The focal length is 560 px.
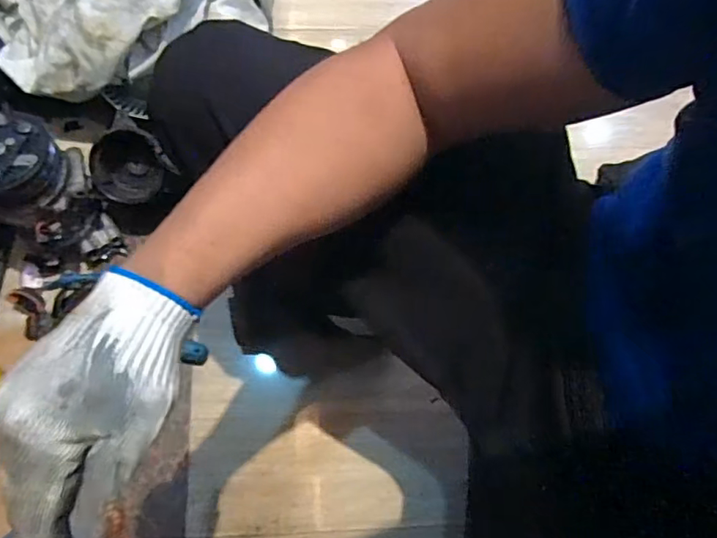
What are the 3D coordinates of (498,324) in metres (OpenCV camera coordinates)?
(0.111, 0.044, 0.448)

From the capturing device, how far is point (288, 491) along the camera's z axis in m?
0.723

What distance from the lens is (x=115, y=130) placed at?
0.722 meters

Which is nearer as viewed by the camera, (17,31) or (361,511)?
(361,511)

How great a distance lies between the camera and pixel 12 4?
0.785 metres

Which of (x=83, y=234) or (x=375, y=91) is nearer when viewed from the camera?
(x=375, y=91)

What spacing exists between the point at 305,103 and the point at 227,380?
524 mm

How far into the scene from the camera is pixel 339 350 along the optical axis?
0.773m

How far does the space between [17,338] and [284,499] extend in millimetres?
428

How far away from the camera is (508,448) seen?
0.446 metres

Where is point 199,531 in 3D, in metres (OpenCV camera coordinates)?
(-0.202, 0.334, 0.699)

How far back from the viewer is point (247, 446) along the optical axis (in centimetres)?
74.0

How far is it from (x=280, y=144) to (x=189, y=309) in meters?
0.108

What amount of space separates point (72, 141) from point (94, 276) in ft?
0.798

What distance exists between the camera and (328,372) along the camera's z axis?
0.771m

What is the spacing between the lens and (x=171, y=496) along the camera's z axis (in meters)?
0.708

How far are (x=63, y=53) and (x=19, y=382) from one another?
25.04 inches

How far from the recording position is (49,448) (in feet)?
0.809

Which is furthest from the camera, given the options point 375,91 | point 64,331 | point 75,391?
point 375,91

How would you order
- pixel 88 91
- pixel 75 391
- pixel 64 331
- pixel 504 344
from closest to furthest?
pixel 75 391 < pixel 64 331 < pixel 504 344 < pixel 88 91

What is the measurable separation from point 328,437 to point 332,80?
539 millimetres

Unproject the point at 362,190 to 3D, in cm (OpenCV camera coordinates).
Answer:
(0.2, -4.7, 33.7)

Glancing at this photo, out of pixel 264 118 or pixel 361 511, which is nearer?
pixel 264 118
